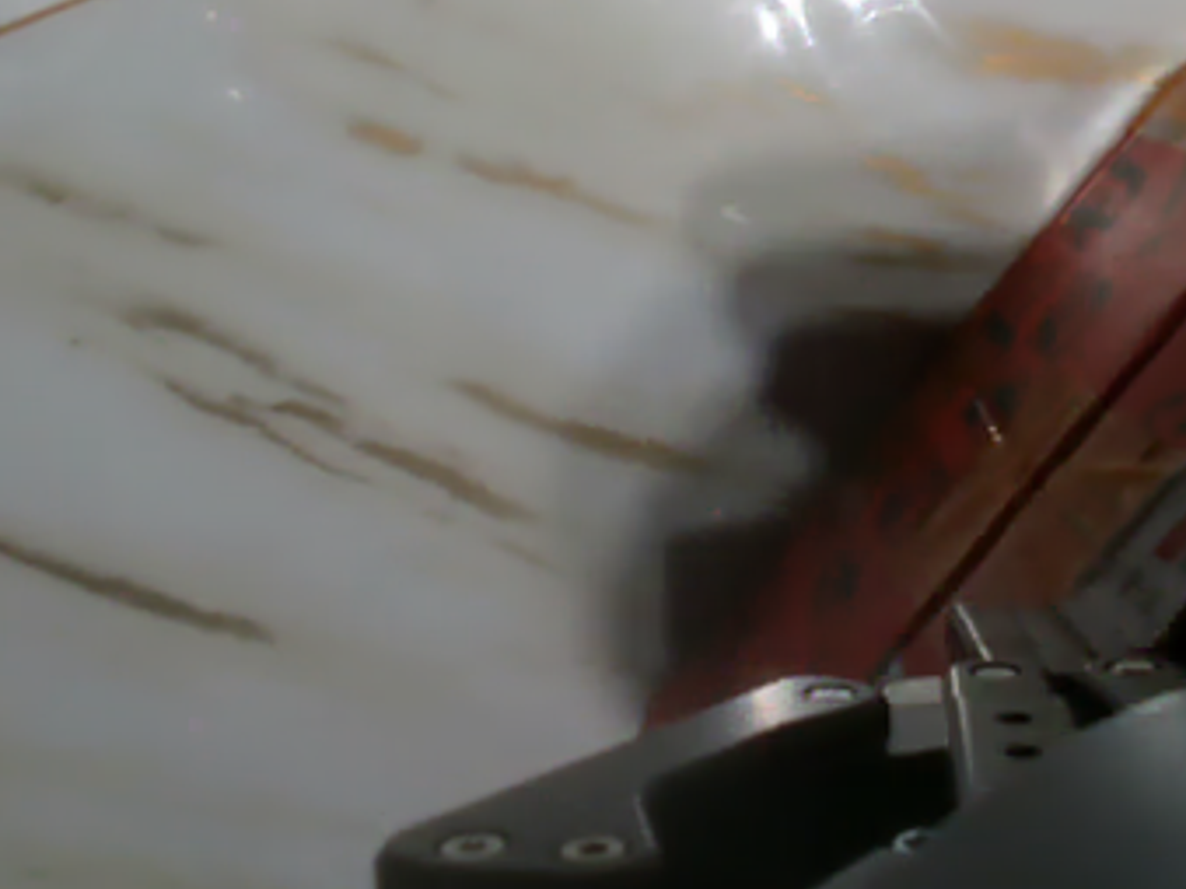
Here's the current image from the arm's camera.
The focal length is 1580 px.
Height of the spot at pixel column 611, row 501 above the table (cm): 0.0
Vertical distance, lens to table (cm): 40.7
